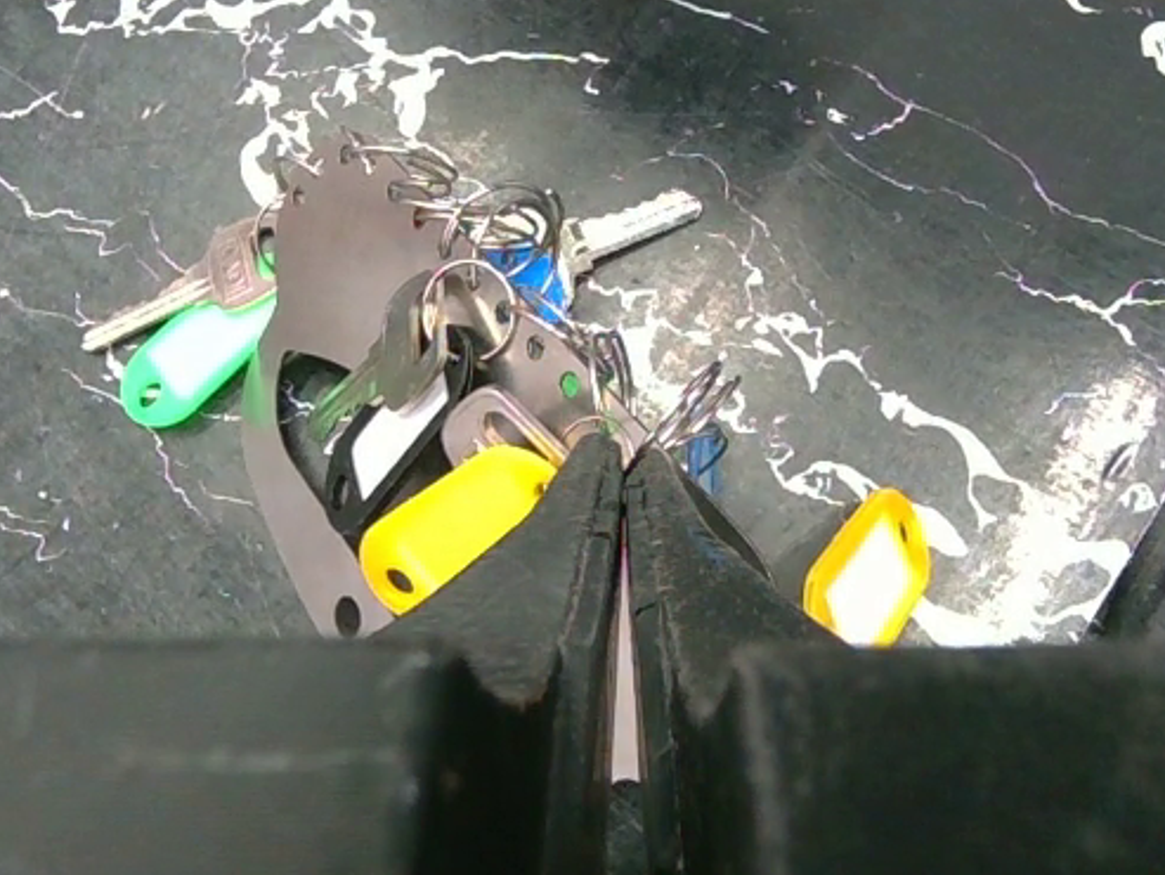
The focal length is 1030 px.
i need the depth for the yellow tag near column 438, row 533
0.172 m
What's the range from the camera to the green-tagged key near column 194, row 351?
0.227 m
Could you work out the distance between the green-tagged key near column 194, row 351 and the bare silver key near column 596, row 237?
0.093 m
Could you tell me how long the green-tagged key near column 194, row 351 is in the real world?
0.033 m
